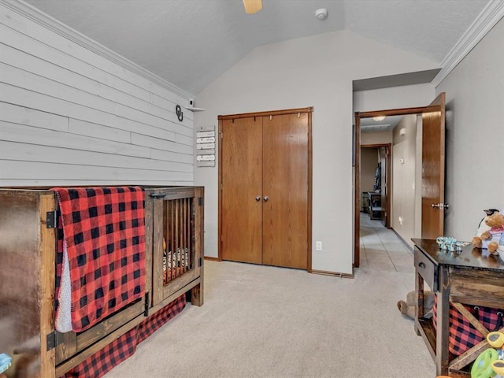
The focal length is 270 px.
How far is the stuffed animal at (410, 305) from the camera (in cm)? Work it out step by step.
Opposite edges: (396, 304), (433, 304)
Real size: about 29.7 cm
Apparent size = 433 - 396 = 37 px
Distance from the camera = focal length * real size / apparent size = 270 * 29.7 / 37 = 216.7 cm
